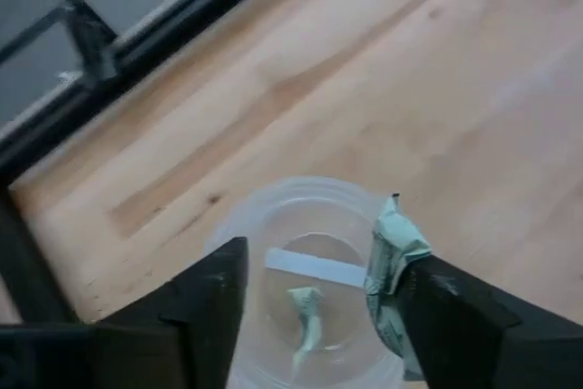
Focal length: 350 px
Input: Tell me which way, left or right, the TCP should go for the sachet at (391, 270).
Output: right
